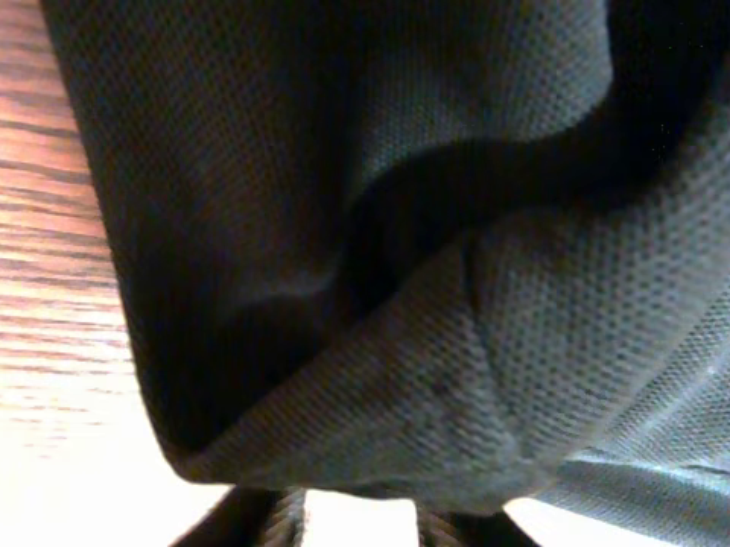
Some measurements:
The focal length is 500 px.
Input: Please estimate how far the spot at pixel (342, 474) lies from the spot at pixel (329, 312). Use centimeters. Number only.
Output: 2.2
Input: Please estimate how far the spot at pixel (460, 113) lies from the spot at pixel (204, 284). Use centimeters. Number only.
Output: 4.2
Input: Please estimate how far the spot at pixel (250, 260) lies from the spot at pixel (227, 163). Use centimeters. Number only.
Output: 1.4
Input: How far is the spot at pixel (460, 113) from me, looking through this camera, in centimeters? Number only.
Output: 6.1
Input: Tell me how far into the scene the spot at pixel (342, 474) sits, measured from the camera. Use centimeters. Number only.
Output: 6.4
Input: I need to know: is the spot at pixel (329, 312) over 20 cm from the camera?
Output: Nope.
